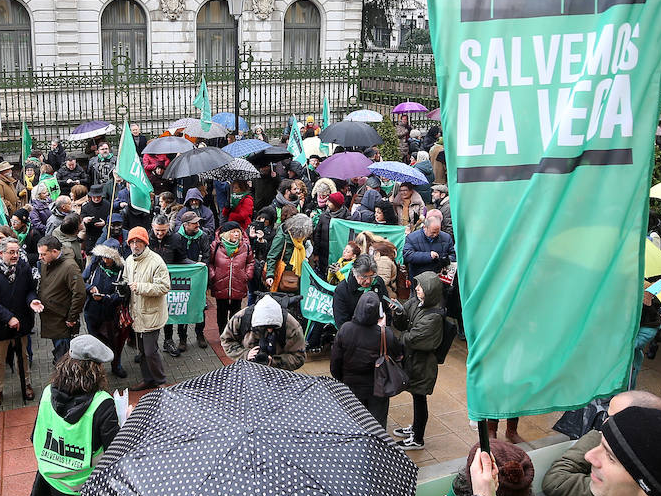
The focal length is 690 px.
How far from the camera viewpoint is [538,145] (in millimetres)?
2602

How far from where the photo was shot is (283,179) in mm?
12299

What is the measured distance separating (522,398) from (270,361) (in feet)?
10.9

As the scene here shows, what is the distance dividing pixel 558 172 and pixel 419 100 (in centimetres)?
1802

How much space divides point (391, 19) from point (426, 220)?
39.8m

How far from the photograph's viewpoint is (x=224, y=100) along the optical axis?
20.7m

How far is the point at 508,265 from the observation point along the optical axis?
2.68 meters

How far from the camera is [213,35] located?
25347mm

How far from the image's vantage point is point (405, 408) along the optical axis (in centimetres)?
785

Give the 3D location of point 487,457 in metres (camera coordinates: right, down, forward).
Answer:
(0.58, 0.78, 2.83)

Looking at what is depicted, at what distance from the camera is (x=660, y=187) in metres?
9.33

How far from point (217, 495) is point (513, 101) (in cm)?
198

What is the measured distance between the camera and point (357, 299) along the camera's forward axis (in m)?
6.58

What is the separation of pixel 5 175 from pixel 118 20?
15.0 m

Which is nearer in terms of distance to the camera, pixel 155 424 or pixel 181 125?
pixel 155 424

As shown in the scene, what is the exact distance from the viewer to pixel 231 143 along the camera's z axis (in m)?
12.9

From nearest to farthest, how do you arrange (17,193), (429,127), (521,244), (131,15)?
(521,244)
(17,193)
(429,127)
(131,15)

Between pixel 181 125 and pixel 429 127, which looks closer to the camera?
pixel 181 125

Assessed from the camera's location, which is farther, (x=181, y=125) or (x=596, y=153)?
(x=181, y=125)

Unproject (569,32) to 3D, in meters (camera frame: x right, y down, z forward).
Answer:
(0.85, -0.78, 2.53)

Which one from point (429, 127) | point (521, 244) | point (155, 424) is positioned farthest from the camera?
point (429, 127)

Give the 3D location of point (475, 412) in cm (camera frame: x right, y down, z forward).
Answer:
(52, 59, 271)

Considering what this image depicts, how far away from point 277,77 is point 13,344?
14253 millimetres
